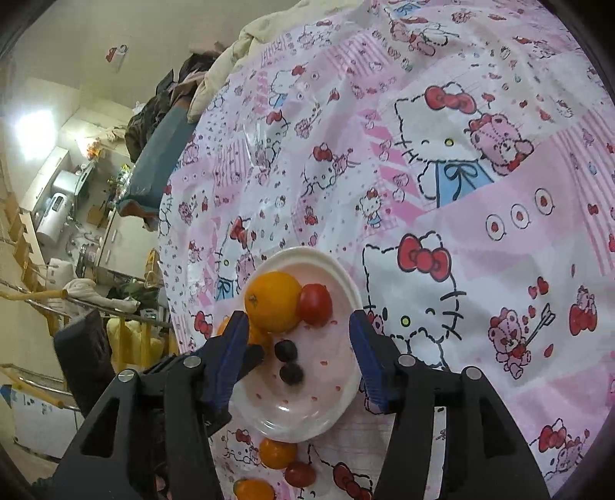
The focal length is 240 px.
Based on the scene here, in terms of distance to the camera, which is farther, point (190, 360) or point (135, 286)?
point (135, 286)

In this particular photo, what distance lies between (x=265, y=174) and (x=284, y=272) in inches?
8.00

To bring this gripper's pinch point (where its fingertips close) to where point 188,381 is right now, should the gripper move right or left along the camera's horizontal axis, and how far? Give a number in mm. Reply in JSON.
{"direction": "left", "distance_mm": 37}

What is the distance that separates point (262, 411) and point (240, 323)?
17.4 cm

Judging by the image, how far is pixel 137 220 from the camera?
218.9 cm

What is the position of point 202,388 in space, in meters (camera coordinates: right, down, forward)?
(-0.032, 0.045, 0.067)

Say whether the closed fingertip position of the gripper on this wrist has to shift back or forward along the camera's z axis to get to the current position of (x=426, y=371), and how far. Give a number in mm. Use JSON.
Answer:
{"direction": "back", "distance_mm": 61}

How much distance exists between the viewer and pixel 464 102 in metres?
0.140

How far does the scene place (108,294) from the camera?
6.132 feet

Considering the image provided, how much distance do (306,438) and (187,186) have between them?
1.650 ft

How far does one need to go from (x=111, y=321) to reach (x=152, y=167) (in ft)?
5.941

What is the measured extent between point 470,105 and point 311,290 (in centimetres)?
22.9

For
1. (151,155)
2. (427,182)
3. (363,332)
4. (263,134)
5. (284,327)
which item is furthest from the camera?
(151,155)

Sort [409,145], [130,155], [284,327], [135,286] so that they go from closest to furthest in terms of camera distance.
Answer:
[409,145] → [284,327] → [130,155] → [135,286]

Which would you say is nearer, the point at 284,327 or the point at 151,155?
the point at 284,327

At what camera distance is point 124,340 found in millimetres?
1361

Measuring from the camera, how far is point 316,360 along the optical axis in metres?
0.211

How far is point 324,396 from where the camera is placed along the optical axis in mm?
186

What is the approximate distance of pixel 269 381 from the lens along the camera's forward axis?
9.53 inches

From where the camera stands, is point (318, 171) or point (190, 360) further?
point (318, 171)

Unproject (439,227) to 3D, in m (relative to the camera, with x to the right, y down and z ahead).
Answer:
(0.103, -0.021, 0.151)

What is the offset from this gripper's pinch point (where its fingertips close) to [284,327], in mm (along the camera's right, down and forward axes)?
(-14, 34, 98)

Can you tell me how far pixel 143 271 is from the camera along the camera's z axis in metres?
2.069

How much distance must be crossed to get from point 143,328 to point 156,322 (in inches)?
8.69

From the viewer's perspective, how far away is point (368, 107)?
0.780ft

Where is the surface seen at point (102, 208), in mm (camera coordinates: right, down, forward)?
(-2455, -600, 2172)

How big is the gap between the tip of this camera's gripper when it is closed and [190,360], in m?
0.068
